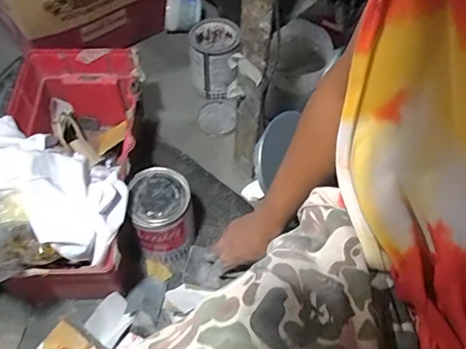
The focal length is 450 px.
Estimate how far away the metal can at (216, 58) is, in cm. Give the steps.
Endpoints: (214, 18), (214, 98)
True size ≈ 16.7 cm
Apparent size = 98 − 18 = 80 px
Depth = focal length × true size ÷ apparent size = 450 × 16.7 ÷ 80 = 93.9 cm
